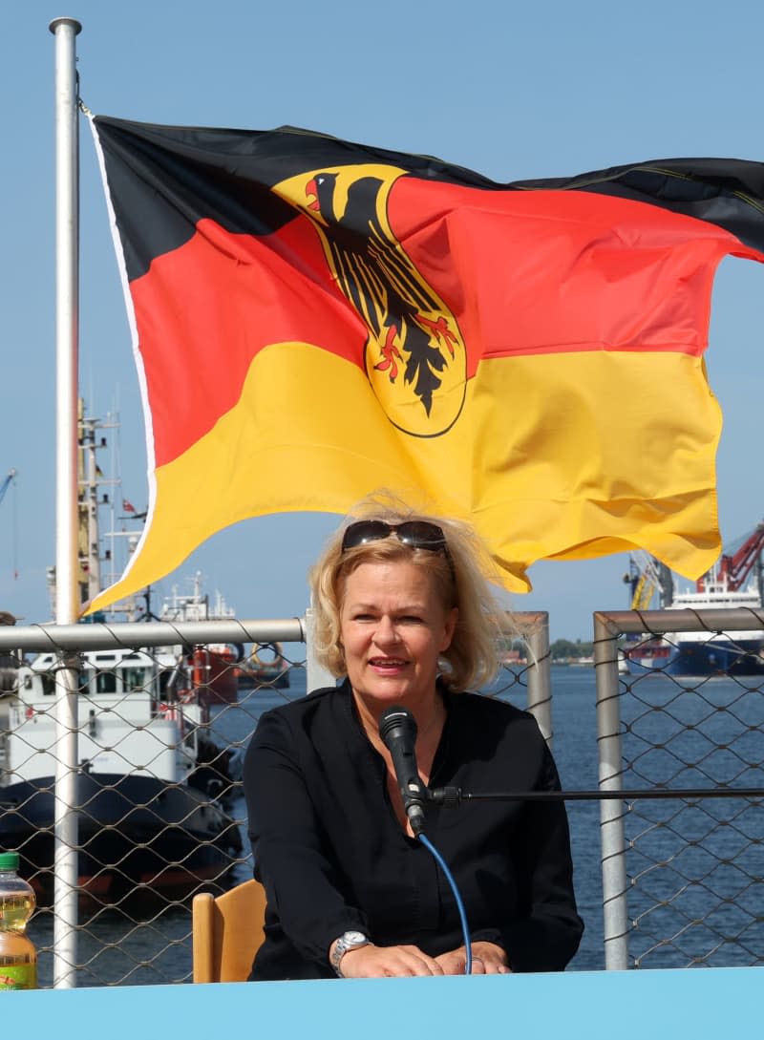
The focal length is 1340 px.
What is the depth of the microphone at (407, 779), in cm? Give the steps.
Edge pixels: (396, 707), (416, 838)
Physical size across the view ≈ 20.7 cm
Size in the image = √((416 - 396)² + (838 - 707)²) = 133 px
Distance = focal length · physical size / size in the image = 1340 · 20.7 / 133 = 208.6 cm
